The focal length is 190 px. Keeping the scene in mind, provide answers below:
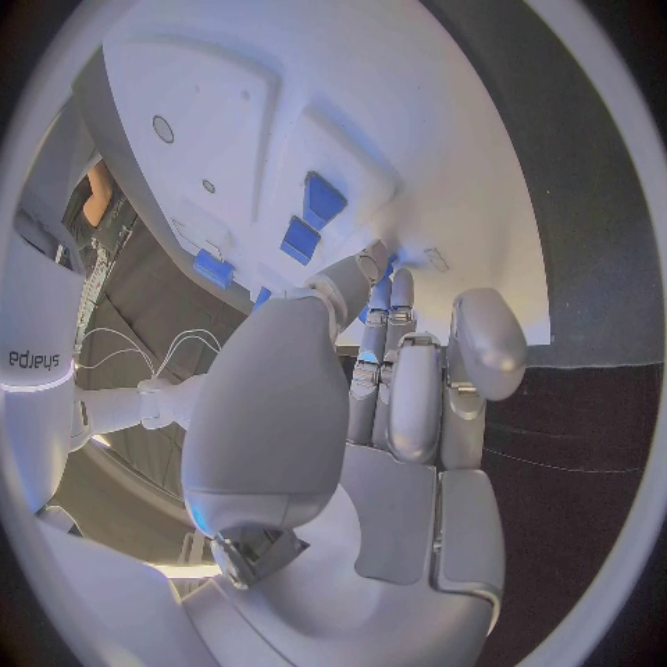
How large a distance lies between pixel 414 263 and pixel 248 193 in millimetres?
127

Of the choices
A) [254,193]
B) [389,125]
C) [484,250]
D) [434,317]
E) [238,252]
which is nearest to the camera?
[389,125]

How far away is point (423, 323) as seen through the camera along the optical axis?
0.578ft

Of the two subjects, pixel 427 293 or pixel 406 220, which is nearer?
pixel 406 220

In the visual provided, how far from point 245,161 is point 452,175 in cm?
11.7

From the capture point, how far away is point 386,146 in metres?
0.07

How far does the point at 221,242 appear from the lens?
18.6 centimetres

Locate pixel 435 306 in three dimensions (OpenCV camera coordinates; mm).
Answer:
(84, -19, 147)

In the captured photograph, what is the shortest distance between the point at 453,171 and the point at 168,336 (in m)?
1.50

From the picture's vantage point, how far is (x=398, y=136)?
6.1 cm

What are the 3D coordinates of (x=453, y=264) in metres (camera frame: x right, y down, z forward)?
(0.075, -0.036, 0.104)

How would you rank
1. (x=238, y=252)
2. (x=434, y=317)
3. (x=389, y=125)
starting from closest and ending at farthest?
(x=389, y=125) < (x=434, y=317) < (x=238, y=252)

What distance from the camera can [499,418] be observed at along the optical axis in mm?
434

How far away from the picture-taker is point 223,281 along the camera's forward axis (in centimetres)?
27.5

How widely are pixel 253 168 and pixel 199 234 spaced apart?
0.440ft

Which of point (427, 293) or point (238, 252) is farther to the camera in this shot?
point (238, 252)

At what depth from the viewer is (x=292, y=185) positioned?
9.7cm

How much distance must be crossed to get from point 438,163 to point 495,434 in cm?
65.2

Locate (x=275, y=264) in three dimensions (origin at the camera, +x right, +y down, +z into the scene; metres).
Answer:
(-0.069, -0.064, 0.204)

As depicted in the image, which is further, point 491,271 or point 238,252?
point 238,252

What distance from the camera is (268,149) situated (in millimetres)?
87

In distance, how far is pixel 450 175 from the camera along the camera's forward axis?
0.06m

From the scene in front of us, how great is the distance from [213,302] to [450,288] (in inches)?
52.62
